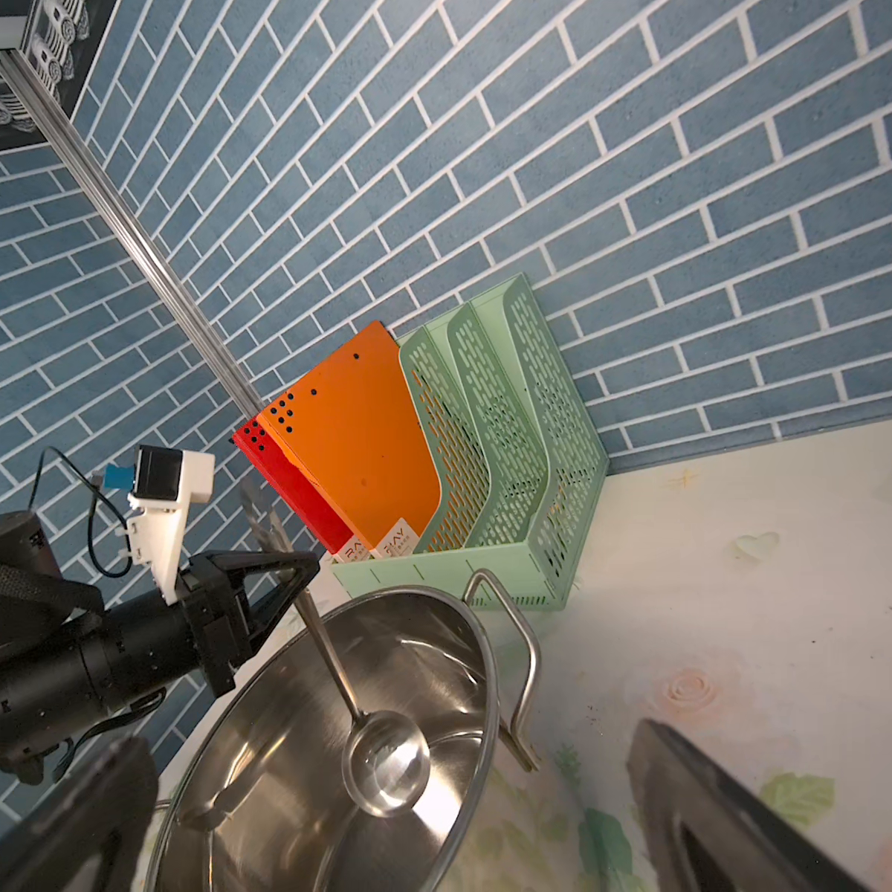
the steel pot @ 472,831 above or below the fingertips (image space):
below
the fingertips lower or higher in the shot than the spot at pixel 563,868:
higher
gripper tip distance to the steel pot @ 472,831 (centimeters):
20.7
